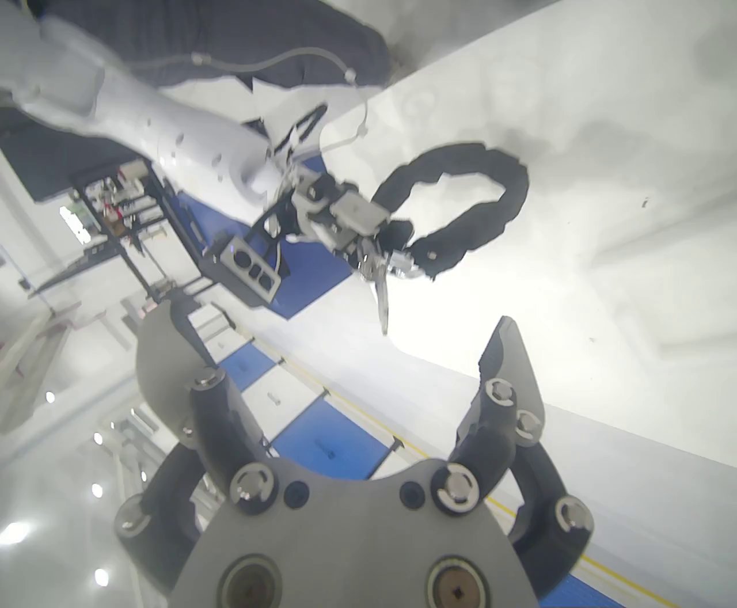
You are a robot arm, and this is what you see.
I want to know how far the spot at column 134, row 297 is from the camera. In m, please. Return JSON. -> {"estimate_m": 5.90}
I want to know how far the spot at column 645, row 497 is from the camera. In m, please. Return JSON. -> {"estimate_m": 1.24}
I want to know how far the spot at column 273, row 334 is from the camera. In m, please. Return JSON. -> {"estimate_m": 4.58}
I want to know how far the spot at column 471, row 343 is from the camera. In m, please. Return JSON. -> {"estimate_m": 0.58}
I want to know how far the spot at column 68, row 354 is from the camera. In m, please. Return JSON. -> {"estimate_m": 5.49}
I want to know how far the spot at column 72, row 491 is from the camera. In m, please. Return JSON. -> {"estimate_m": 4.21}
